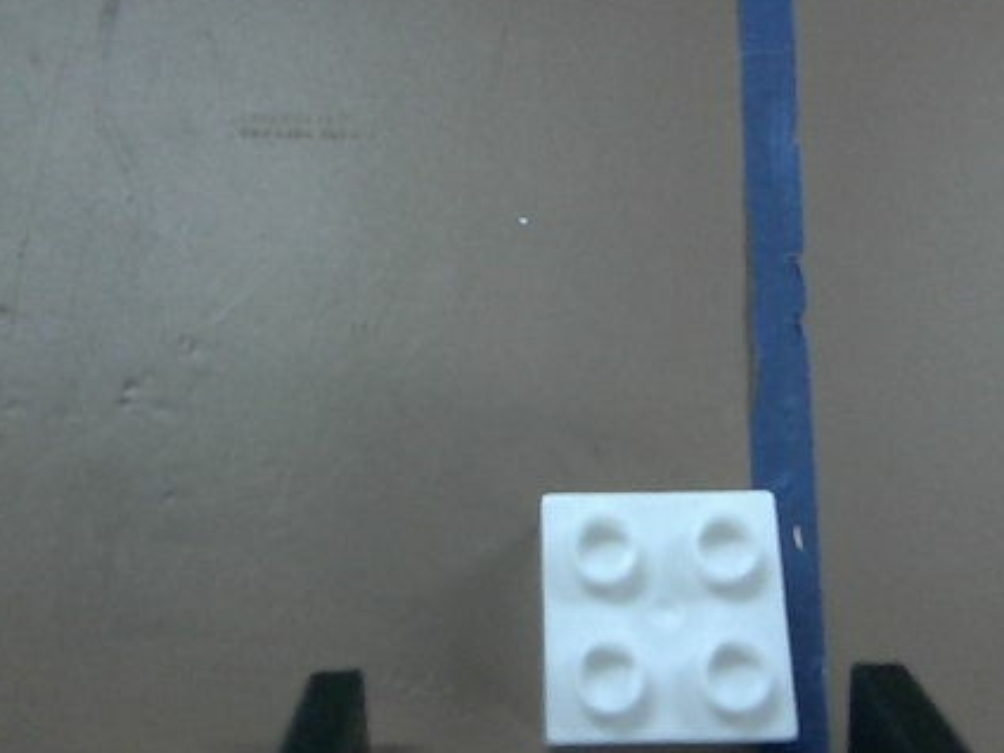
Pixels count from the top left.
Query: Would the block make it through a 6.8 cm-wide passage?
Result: Yes
